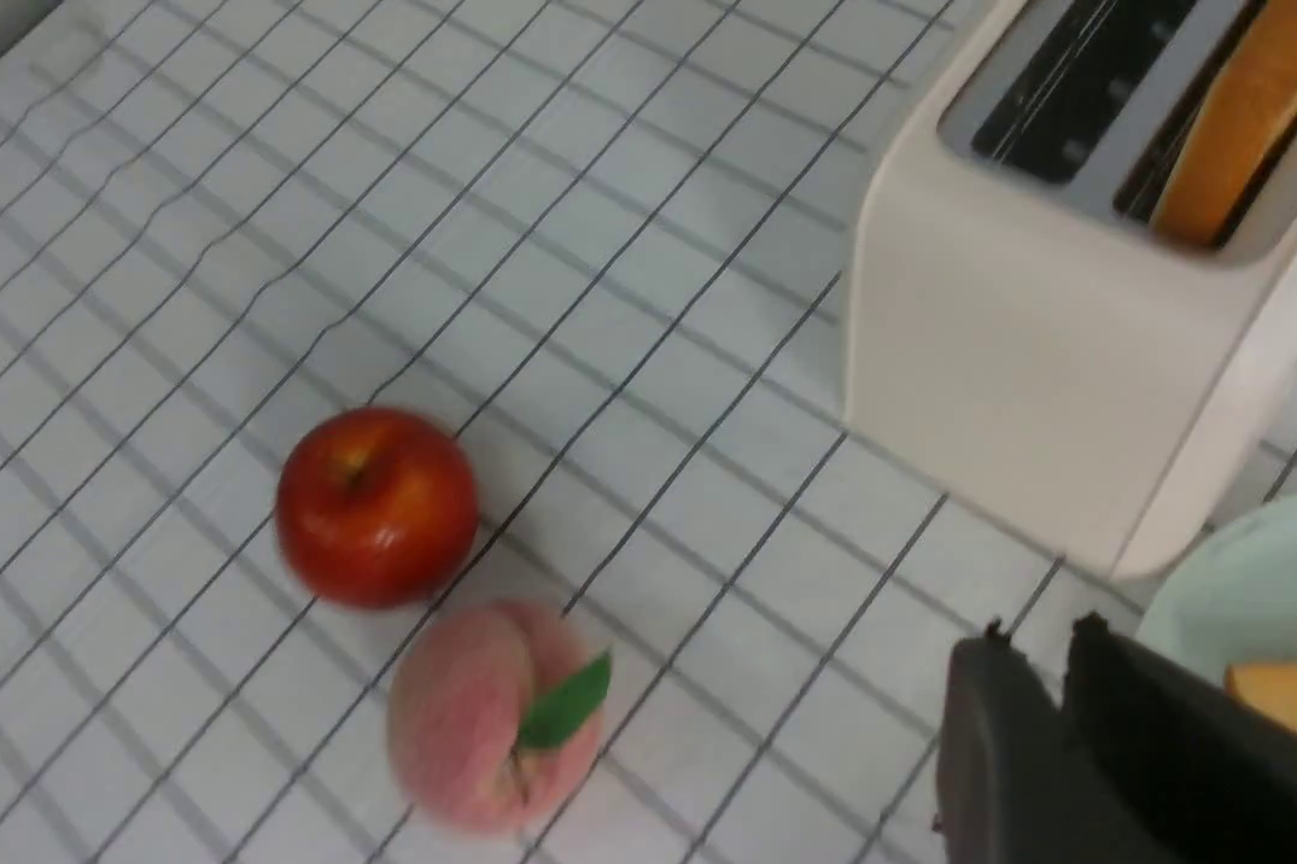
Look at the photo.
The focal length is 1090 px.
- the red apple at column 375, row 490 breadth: 81 mm
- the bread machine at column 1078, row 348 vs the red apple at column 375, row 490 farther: the red apple
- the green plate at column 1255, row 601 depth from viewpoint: 403 mm
